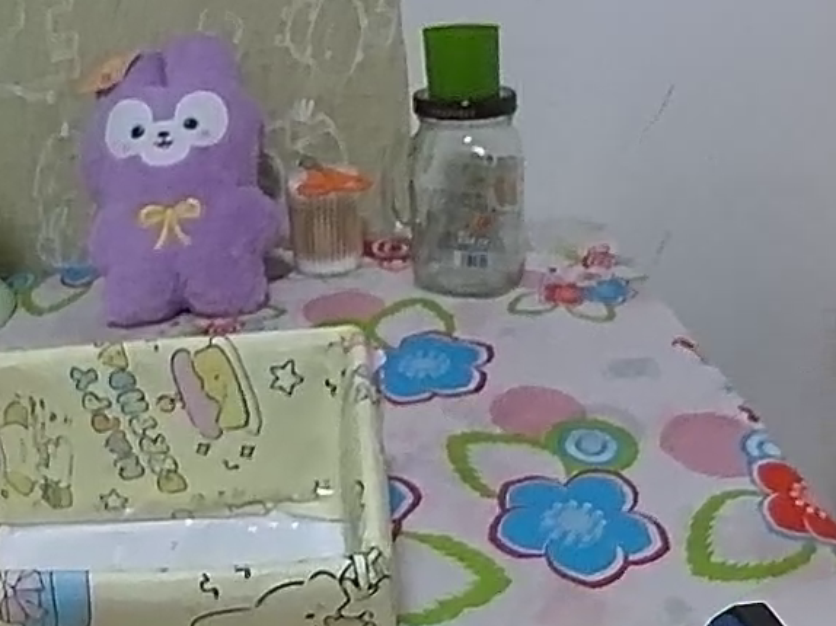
Operator: Rejecting the object shown higher in the frame, which of the green lid at (x=463, y=53) or the purple plush toy at (x=179, y=236) would be chosen?
A) the purple plush toy
B) the green lid
Robot: A
Operator: Which side of the green lid at (x=463, y=53), right or left, should a spoon go if it must sit between the green lid at (x=463, y=53) and the purple plush toy at (x=179, y=236) in the picture?
A) right
B) left
Robot: B
Operator: If this image were projected onto a thin screen and watched from in front of the screen, would the purple plush toy at (x=179, y=236) appear to the left or right of the green lid at (x=463, y=53)?
A) right
B) left
Robot: B
Operator: With a dark bar growing down from the image's top, would the green lid at (x=463, y=53) stay uncovered longer than the purple plush toy at (x=179, y=236)?
A) no
B) yes
Robot: A
